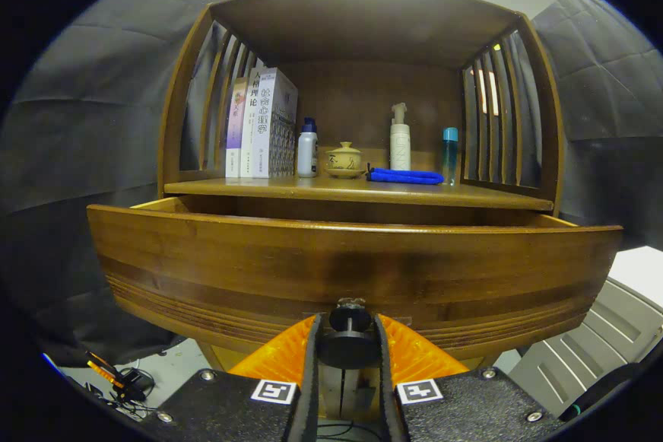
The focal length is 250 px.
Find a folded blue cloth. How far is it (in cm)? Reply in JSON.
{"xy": [405, 176], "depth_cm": 44.1}
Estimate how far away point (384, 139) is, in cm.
58.2
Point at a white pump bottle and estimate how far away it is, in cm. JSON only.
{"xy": [400, 141], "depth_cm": 49.8}
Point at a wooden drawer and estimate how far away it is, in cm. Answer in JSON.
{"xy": [352, 265], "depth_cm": 14.9}
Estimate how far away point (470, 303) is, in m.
0.152
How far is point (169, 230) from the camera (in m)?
0.151
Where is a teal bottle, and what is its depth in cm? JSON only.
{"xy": [450, 154], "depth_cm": 49.1}
